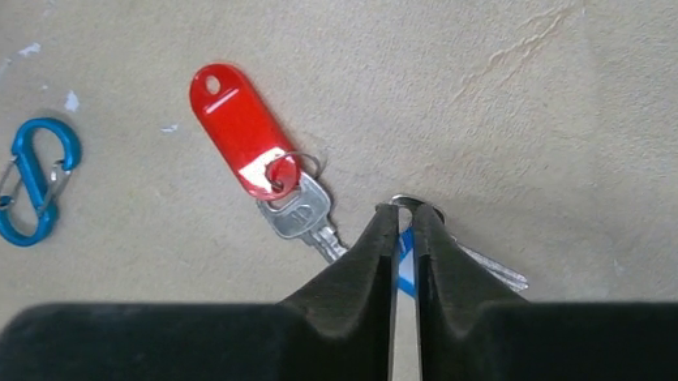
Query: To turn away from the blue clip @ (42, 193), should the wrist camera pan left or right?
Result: right
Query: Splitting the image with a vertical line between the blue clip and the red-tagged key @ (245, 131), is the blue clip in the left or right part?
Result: left
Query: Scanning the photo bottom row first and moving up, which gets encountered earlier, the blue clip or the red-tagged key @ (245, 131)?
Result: the blue clip
